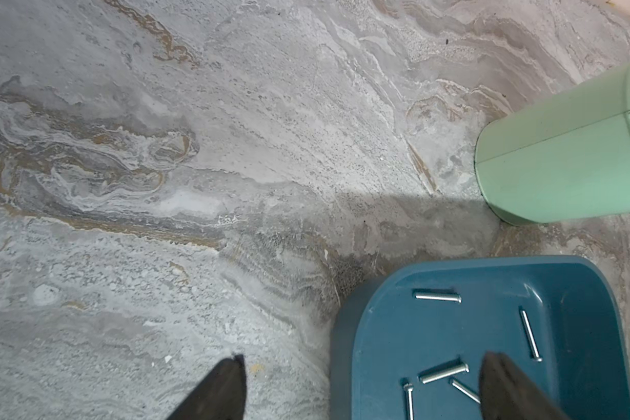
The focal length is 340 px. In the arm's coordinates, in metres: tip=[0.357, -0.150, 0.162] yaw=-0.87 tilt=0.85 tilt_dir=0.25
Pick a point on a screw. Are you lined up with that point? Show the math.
Screw: at (442, 372)
Going straight down, the gripper lands at: (261, 313)
Offset right in the picture: about 0.139 m
Offset up in the picture: about -0.046 m
Picture right, in the arm's axes = (cos(yaw), sin(yaw)) = (cos(-0.87), sin(-0.87)) = (0.645, -0.764)
Picture up, in the arm's axes = (-sin(yaw), cos(yaw)) = (0.764, 0.645)
Move = offset right * picture right + offset up * picture up = 0.139 * (0.645, -0.764) + (-0.046) * (0.764, 0.645) = (0.055, -0.136) m
Goal = tip + move = (0.357, -0.150) + (0.055, -0.136) = (0.412, -0.286) m
Distance to move = sqrt(0.055^2 + (-0.136)^2) = 0.147 m
Lined up (within 0.02 m)? 0.147 >= 0.02, so no
